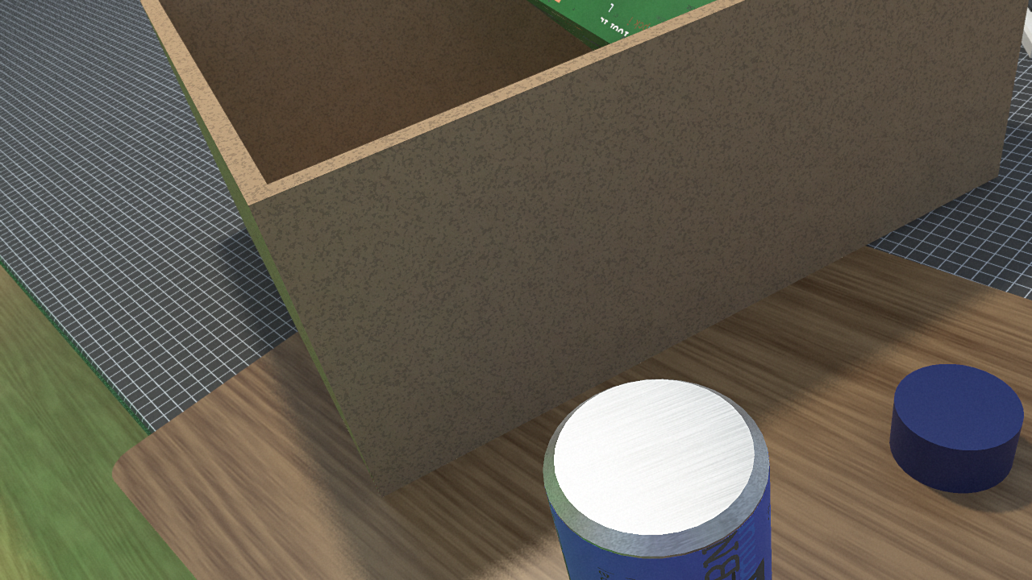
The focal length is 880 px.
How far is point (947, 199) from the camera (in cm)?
51.1
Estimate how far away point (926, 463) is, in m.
0.36
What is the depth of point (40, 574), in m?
1.31
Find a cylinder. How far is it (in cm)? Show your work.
Position in the image: (955, 428)
Endpoints: (938, 489), (969, 367)
Size in pixels = sqrt((969 - 938)^2 + (489 - 367)^2) = 126 px
Actual size: about 5.5 cm
Distance from the camera = focal length * actual size / size in pixels = 880 * 5.5 / 126 = 38.4 cm
